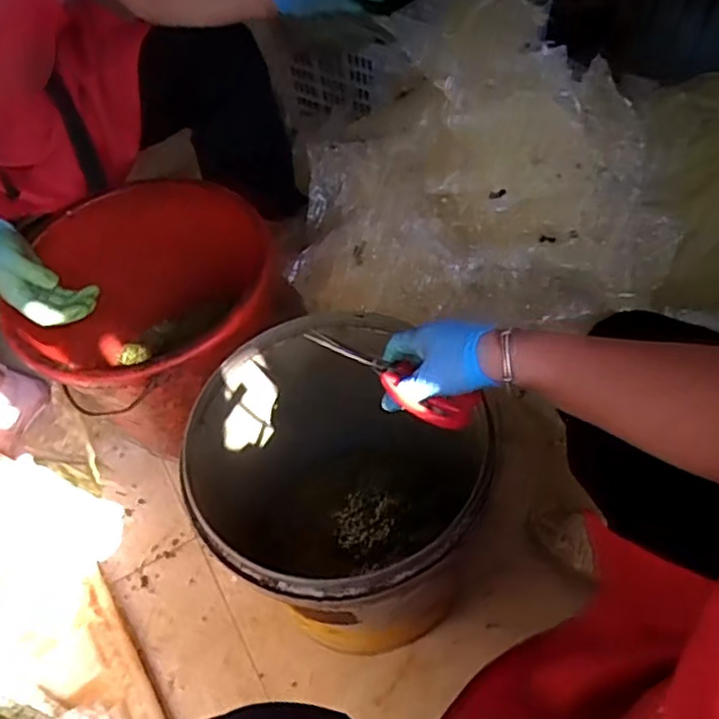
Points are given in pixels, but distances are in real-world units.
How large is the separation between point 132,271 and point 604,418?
828 mm

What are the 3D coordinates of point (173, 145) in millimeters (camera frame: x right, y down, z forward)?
(-306, -354, 1090)

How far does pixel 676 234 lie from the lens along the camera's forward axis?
905 mm

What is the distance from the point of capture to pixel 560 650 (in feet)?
1.860

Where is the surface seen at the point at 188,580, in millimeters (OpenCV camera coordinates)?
(-254, 328, 976)

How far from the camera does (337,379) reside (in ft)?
2.693

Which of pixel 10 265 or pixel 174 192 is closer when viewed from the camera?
pixel 10 265

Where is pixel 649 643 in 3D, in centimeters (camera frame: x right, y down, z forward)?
(22.5, 22.1, 49.9)

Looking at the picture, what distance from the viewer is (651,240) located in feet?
2.941

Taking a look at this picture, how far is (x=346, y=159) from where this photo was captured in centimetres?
101.2

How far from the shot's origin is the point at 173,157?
1105 millimetres

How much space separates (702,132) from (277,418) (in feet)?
2.568

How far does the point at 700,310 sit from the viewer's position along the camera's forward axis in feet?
3.056

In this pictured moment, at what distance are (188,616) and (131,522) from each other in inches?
7.25

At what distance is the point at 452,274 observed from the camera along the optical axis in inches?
33.70

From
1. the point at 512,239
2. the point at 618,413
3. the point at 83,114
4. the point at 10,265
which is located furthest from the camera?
the point at 83,114

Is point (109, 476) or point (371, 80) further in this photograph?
point (371, 80)

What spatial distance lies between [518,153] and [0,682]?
976 mm

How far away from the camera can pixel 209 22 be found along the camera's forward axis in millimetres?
974

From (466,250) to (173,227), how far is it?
45.0cm

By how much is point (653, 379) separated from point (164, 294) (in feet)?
2.774

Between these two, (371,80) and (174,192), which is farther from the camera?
(371,80)

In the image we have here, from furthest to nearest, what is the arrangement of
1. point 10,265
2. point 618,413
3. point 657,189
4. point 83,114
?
point 83,114
point 657,189
point 10,265
point 618,413
